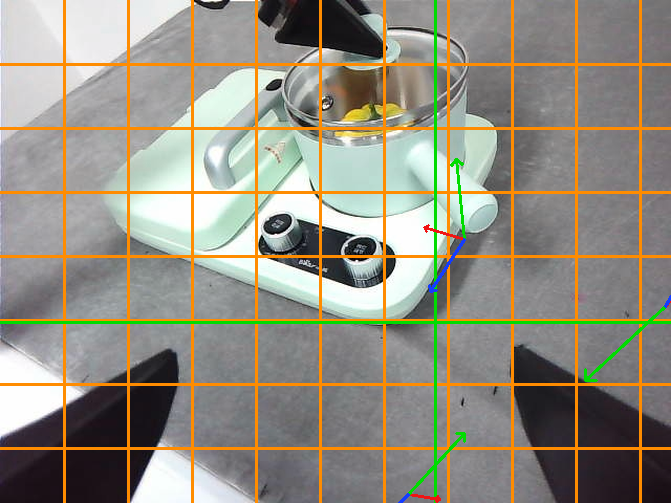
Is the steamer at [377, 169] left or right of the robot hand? right
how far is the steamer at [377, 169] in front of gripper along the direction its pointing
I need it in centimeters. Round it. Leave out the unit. 27
